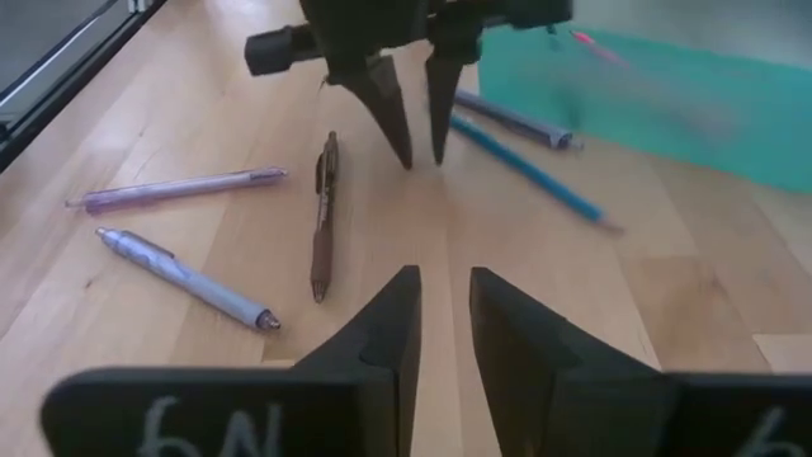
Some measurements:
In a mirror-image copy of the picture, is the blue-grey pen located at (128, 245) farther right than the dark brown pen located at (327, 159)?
yes
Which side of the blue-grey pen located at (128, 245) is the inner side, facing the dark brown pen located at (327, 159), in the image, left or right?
right
